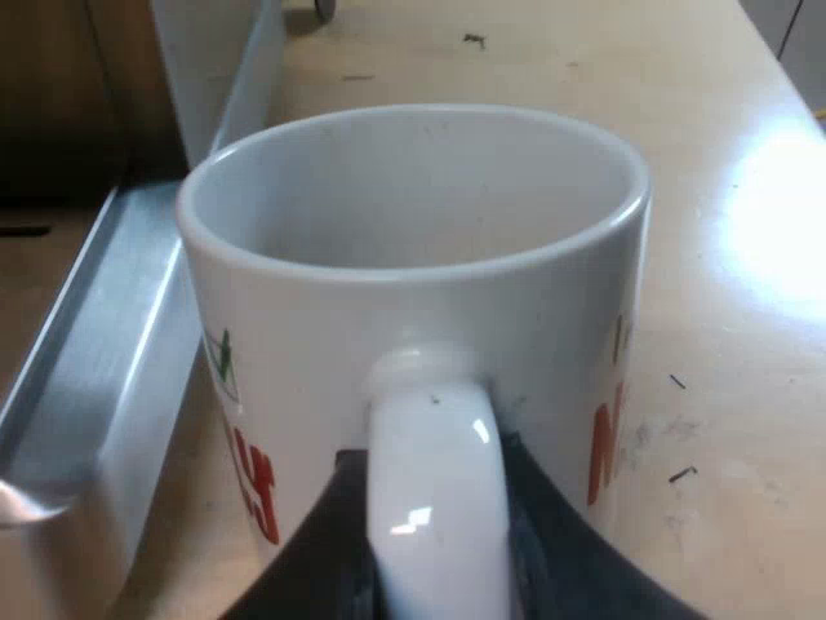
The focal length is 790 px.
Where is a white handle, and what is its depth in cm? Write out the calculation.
Position in the image: (434, 478)
Opposite edges: (367, 506), (507, 499)
Size in pixels = √((507 − 367)² + (506 − 499)²) = 140 px
Actual size ≈ 1.6 cm
Depth = focal length × actual size ÷ size in pixels = 790 × 1.6 ÷ 140 = 9.0 cm
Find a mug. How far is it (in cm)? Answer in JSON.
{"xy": [414, 257], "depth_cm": 18.3}
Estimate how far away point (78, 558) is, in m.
0.184
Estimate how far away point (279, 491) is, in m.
0.141
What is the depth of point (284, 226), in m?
0.170
